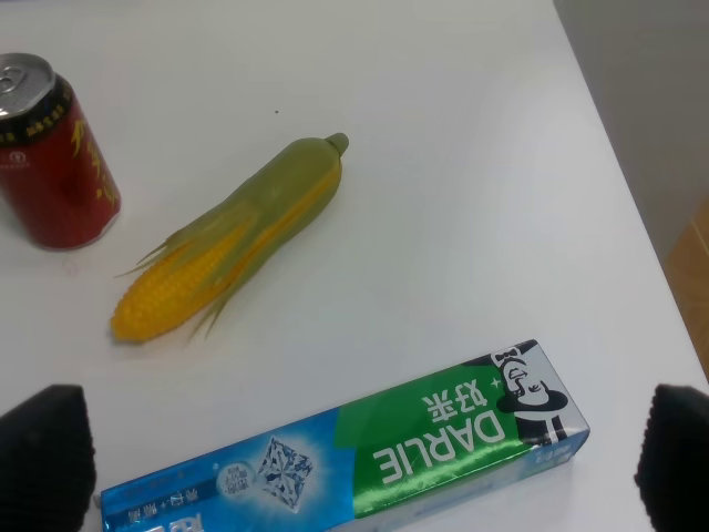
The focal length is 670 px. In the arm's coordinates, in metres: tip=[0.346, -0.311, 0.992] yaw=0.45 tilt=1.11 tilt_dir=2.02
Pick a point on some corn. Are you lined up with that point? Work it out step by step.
Corn: at (226, 242)
Spot straight below the gripper: below the image
Gap right in the image ≈ -0.075 m
Gap up in the image ≈ 0.232 m
Image right, in the arm's axes = (cos(yaw), sin(yaw)) = (cos(0.45), sin(0.45)) = (0.900, 0.435)
Image up, in the arm's axes = (-sin(yaw), cos(yaw)) = (-0.435, 0.900)
Move = gap right × image right + gap up × image up = -0.075 × (0.900, 0.435) + 0.232 × (-0.435, 0.900) = (-0.168, 0.176) m
Target = tip + move = (0.346, -0.311) + (-0.168, 0.176) = (0.178, -0.135) m
Length of the move = √((-0.168)² + 0.176²) = 0.243 m
Lined up (within 0.02 m)? 0.243 ≥ 0.02, so no
